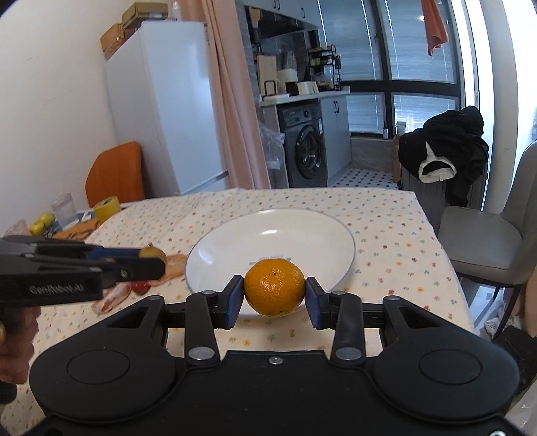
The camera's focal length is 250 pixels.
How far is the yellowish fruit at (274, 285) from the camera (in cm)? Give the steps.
True span ≈ 3.2 cm
Edges: (274, 259), (274, 316)
Apparent span = 316 − 259 = 57 px
Distance from the camera = focal length × true span ÷ apparent span = 250 × 3.2 ÷ 57 = 14.0 cm
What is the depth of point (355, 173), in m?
2.617
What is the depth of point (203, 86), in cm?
108.1
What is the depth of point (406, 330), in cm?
6.4
